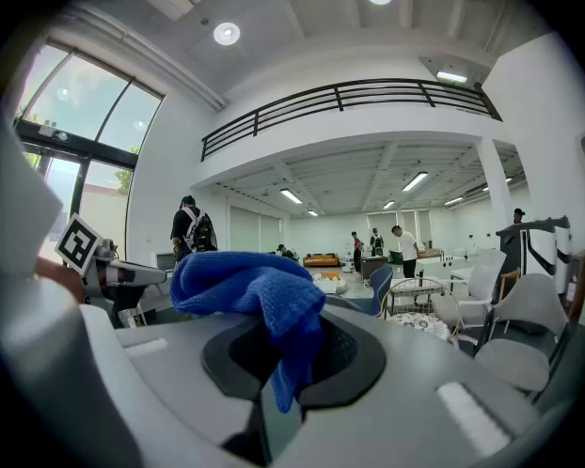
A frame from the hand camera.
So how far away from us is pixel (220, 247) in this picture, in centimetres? approx. 359.5 cm
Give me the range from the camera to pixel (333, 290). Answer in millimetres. approx. 1602 mm
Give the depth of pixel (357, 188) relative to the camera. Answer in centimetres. approx. 396.9 cm
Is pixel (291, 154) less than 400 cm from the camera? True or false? true
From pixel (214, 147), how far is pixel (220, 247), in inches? approx. 97.5 in
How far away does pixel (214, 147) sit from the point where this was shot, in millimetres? approx. 2674 mm
